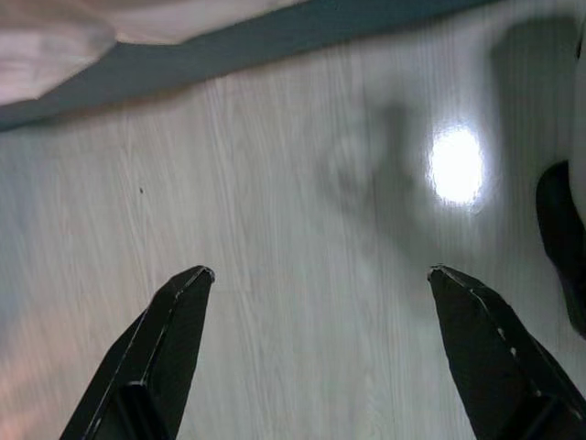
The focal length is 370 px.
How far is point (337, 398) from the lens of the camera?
552 mm

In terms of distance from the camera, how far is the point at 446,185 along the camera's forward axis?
17.81 inches

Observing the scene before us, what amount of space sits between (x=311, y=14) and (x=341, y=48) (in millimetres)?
158

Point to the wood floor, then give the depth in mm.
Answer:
[302,183], 504 mm

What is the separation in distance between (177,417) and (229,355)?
55.2 centimetres

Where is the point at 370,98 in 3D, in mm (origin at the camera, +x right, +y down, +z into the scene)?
(92, -147, 457)

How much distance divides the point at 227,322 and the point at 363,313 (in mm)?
215

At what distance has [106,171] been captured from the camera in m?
0.607

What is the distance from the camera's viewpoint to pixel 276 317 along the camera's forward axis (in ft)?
1.826

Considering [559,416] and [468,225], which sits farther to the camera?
[468,225]

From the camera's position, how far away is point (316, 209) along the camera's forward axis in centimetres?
50.5

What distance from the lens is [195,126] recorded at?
53.7cm

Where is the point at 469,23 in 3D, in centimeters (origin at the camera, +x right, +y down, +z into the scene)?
(19.2, -21.5, 40.9)

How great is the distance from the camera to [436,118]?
0.439m

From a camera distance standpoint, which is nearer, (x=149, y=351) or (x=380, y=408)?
(x=149, y=351)

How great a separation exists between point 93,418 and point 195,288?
3.8 centimetres

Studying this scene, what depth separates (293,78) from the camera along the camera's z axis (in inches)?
18.86

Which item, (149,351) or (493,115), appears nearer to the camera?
(149,351)
